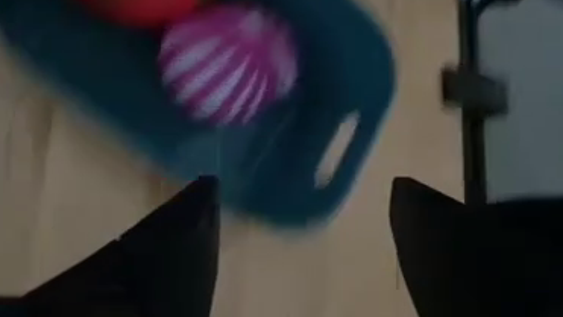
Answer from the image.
<question>What is the direct line distance between the point at (x=498, y=90) and the shallow teal-blue plastic tupperware tub located at (x=295, y=169)? Measure in centimetres. Answer in JSON.</question>
<answer>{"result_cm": 18.4}</answer>
<question>The shallow teal-blue plastic tupperware tub located at (x=295, y=169): less than 40 cm from camera? Answer in JSON.</question>
<answer>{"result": true}</answer>
<question>Need to know how much deeper the point at (x=547, y=75) is than the point at (x=190, y=214). Measure in centimetres. Answer in JSON.</question>
<answer>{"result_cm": 164.7}</answer>
<question>Estimate the camera's range to the point at (x=551, y=56). Measure in centimetres. Answer in JSON.</question>
<answer>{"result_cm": 176.1}</answer>
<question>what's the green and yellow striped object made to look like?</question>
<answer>the striped object is actually pink and white, not green and yellow.</answer>
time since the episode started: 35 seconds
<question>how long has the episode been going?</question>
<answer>35 seconds</answer>
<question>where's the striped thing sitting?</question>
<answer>on the teal tray</answer>
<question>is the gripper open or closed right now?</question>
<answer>it's open</answer>
